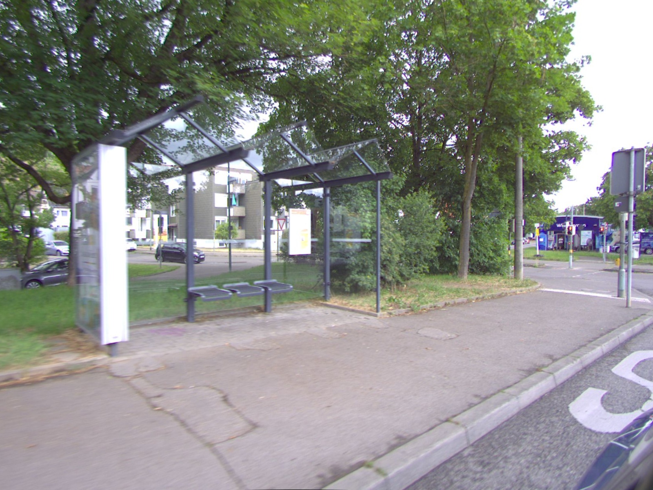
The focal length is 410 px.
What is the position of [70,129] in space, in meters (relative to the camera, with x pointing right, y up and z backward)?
(-4.63, 2.00, -7.00)

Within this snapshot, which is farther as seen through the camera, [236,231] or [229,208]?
[229,208]

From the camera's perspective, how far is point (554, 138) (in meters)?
16.2

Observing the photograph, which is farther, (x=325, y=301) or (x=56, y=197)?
(x=56, y=197)

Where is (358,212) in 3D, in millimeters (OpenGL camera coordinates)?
(661, 654, -8675)

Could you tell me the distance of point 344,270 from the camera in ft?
31.2

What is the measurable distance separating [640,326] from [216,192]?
46402 millimetres

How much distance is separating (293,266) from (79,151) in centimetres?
1197

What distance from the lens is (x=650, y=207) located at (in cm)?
3383

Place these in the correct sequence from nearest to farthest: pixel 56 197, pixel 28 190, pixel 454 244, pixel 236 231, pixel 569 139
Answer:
1. pixel 56 197
2. pixel 454 244
3. pixel 569 139
4. pixel 28 190
5. pixel 236 231

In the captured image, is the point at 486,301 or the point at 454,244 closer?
the point at 486,301

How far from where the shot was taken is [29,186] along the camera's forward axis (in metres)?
19.5

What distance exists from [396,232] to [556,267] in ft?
72.0

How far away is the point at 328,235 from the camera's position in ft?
31.2

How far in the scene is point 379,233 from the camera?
287 inches

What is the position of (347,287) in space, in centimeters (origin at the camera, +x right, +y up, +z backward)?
(45, -87, -864)

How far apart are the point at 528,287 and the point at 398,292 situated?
486 centimetres

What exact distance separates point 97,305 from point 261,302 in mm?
2903

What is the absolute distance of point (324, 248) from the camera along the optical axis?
8.36 metres

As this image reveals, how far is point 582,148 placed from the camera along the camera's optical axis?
1872 cm

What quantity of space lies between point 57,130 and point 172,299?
3592 millimetres

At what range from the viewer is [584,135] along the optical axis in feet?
61.2

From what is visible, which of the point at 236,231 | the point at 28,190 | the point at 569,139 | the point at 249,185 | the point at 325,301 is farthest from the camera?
the point at 249,185
